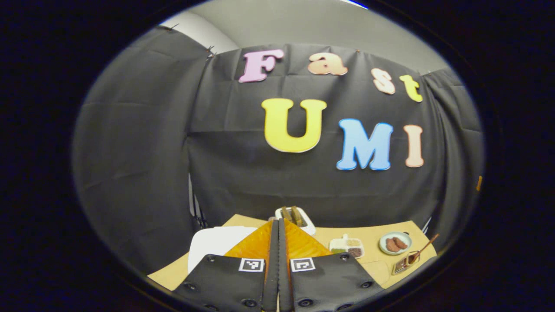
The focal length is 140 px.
The picture puts the spot at pixel (x=164, y=177) at a depth of 60.2 cm.
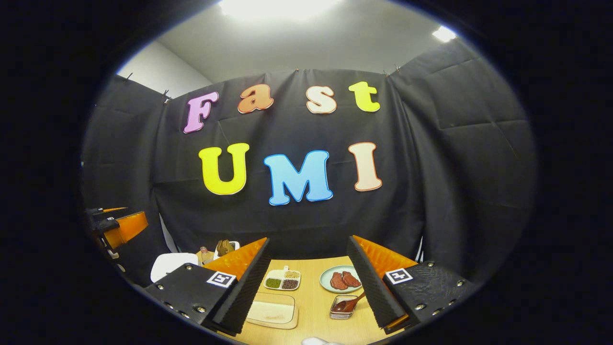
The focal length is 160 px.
The picture puts the spot at pixel (x=331, y=85) at a depth of 90.0 cm.
